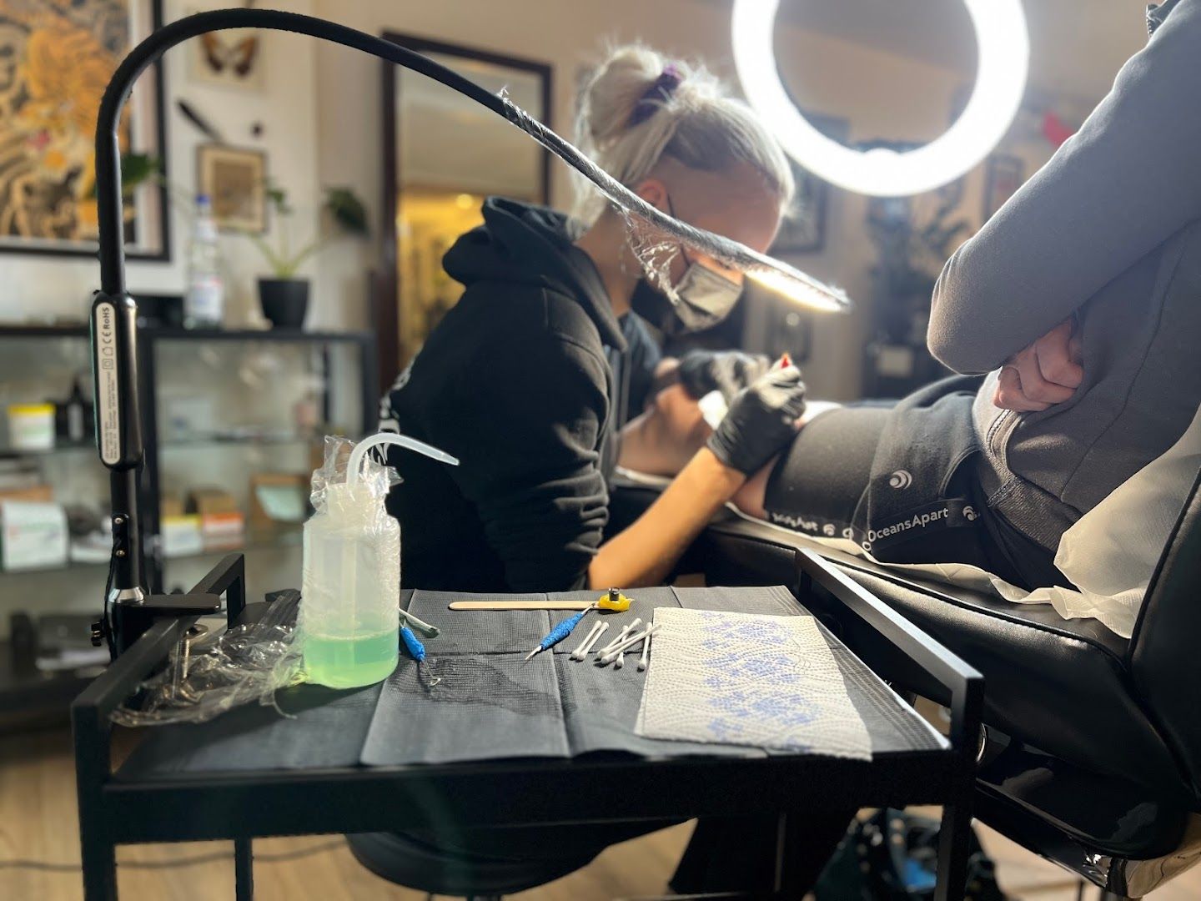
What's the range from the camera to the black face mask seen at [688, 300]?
The black face mask seen at [688, 300] sits about 136.8 centimeters away.
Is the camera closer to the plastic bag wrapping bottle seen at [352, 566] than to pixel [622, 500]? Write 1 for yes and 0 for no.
1
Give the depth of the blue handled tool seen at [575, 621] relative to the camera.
Somewhere near 94.6 centimeters.
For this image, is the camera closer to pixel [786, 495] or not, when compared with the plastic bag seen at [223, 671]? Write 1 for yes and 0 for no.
0
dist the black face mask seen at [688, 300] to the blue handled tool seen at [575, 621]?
Best guess: 55.4 centimeters.
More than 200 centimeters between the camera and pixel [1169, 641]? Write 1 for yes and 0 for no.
0
